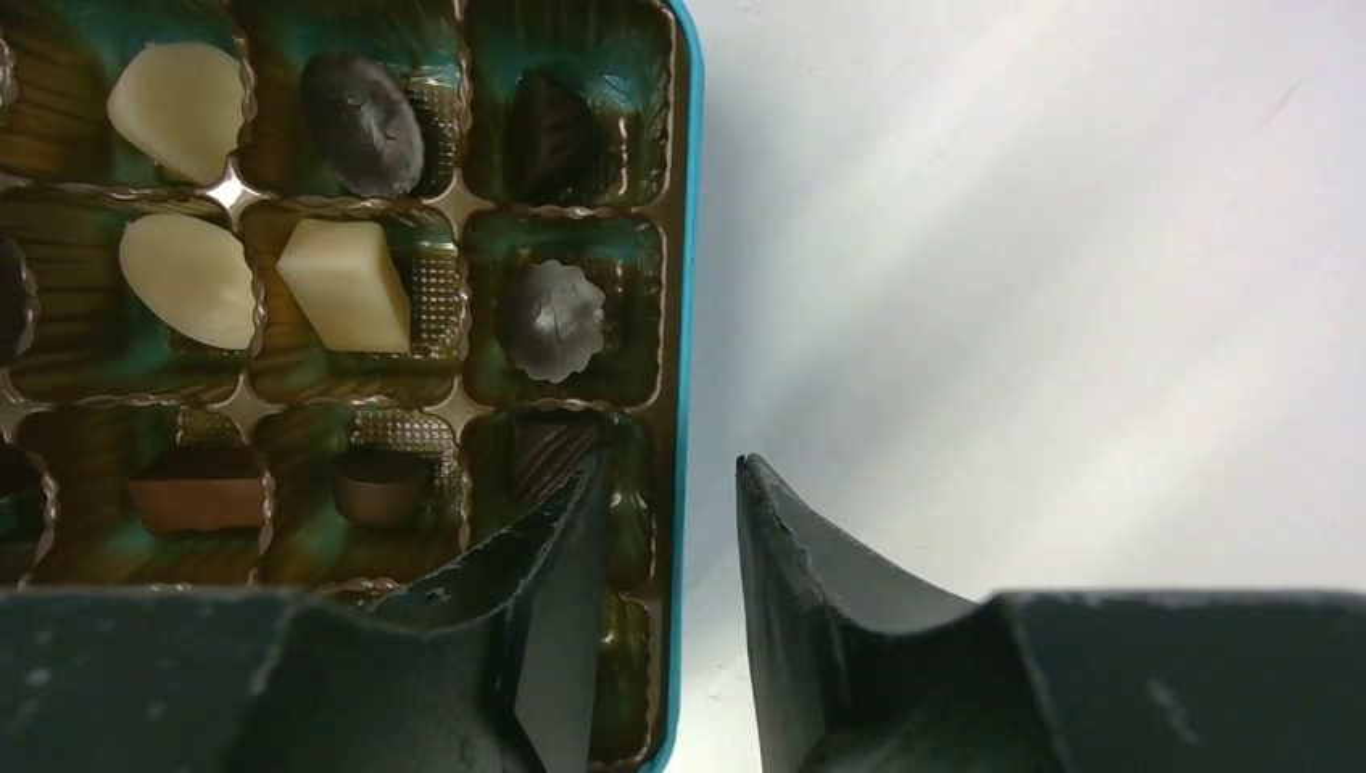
1. Give your best guess for how wide the brown chocolate at (377, 474) is. I need it in m. Round it. Answer in JSON.
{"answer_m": 0.02}
2. Camera distance of the brown chocolate at (377, 474) (m)? Round it. Answer in JSON.
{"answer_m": 0.17}
